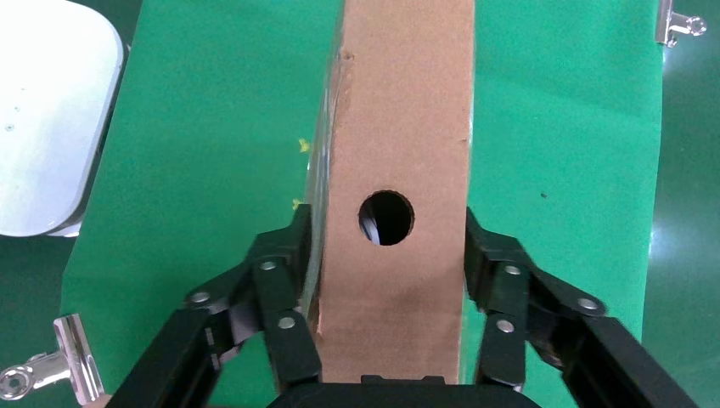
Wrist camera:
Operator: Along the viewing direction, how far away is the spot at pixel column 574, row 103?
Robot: The spot at pixel column 574, row 103 lies at roughly 17.3 inches from the camera.
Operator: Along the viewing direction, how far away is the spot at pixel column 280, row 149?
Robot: The spot at pixel column 280, row 149 lies at roughly 15.2 inches from the camera.
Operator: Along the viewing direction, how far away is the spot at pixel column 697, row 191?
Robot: The spot at pixel column 697, row 191 lies at roughly 17.9 inches from the camera.
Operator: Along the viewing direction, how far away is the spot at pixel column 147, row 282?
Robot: The spot at pixel column 147, row 282 lies at roughly 14.1 inches from the camera.
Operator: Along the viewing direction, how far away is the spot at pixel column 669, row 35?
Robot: The spot at pixel column 669, row 35 lies at roughly 18.4 inches from the camera.
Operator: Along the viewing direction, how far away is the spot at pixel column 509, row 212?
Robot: The spot at pixel column 509, row 212 lies at roughly 16.4 inches from the camera.
